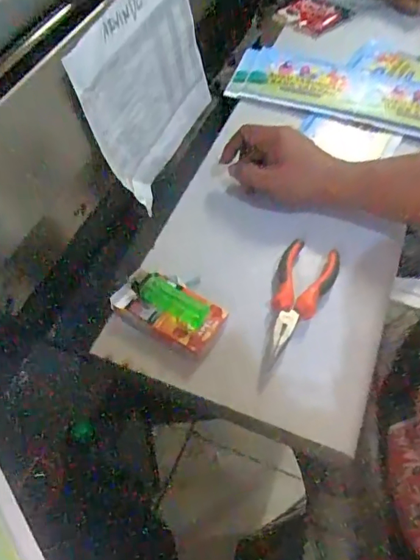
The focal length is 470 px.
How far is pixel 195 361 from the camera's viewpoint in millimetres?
406

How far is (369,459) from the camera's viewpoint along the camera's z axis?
1.502 ft

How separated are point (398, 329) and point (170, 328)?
29.0 centimetres

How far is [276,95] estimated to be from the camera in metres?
0.676

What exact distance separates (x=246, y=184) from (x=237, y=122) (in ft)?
0.466

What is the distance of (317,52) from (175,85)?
227 millimetres

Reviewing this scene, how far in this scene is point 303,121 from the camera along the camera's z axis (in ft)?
2.136

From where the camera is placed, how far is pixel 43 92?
1.577ft

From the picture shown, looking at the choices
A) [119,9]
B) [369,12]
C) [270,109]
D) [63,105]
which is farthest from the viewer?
[369,12]

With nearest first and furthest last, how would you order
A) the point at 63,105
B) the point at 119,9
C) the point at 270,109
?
the point at 63,105
the point at 119,9
the point at 270,109

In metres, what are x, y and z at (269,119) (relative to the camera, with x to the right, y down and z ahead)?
(0.076, -0.209, 0.655)

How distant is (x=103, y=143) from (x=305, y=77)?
319mm

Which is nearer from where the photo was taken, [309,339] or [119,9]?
[309,339]

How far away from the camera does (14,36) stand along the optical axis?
0.471 meters

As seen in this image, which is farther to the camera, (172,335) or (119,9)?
(119,9)

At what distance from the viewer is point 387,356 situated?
21.36 inches

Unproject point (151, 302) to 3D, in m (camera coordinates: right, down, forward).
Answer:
(-0.056, 0.022, 0.431)

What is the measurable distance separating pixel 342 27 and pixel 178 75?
299 millimetres

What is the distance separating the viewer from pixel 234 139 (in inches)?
21.17

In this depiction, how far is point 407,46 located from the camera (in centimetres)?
78.2

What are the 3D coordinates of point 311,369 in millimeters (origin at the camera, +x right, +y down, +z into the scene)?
(92, 84, 432)

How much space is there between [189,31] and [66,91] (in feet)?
0.989

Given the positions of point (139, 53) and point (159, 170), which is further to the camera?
point (159, 170)
